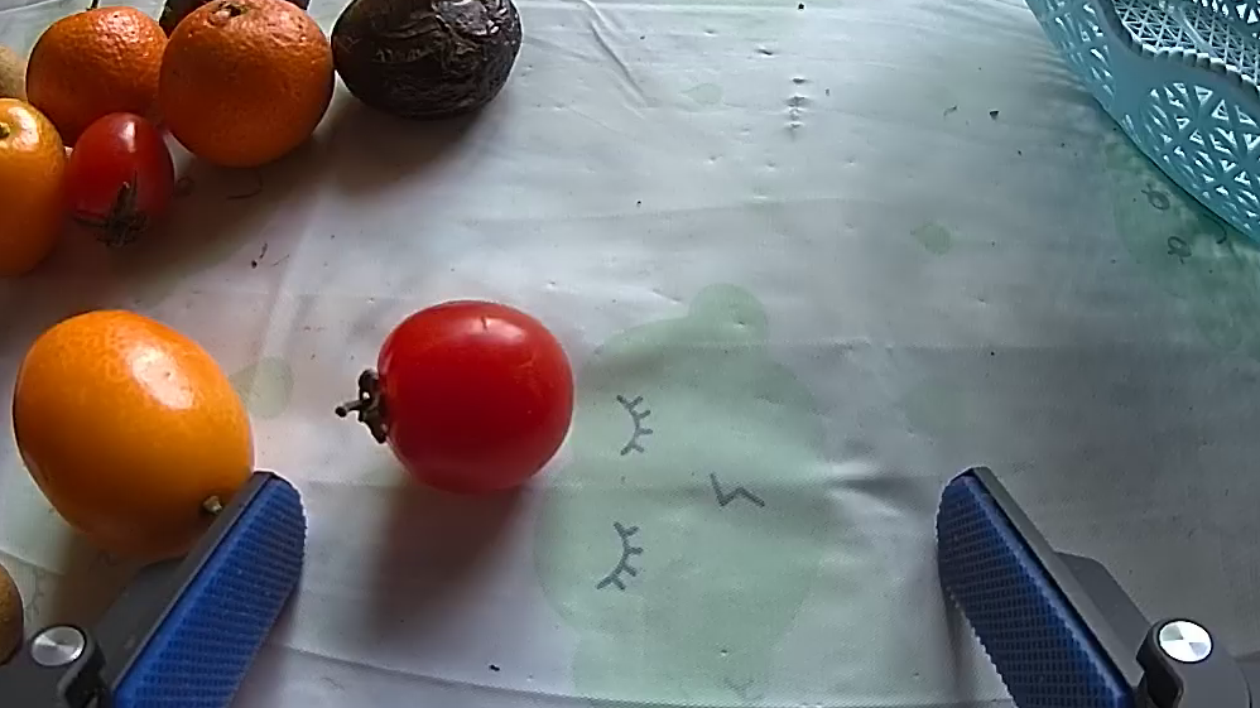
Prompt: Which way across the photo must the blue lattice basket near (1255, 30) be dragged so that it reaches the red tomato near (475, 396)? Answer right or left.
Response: left

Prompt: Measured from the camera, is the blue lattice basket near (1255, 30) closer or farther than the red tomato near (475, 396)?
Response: farther

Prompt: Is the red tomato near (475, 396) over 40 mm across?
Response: nope

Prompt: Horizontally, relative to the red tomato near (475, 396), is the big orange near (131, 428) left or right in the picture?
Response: left

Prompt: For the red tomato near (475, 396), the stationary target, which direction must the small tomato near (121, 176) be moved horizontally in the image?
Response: right

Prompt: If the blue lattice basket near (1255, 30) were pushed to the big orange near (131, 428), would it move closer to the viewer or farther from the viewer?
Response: closer

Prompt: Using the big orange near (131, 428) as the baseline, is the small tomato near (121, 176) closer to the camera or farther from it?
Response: farther

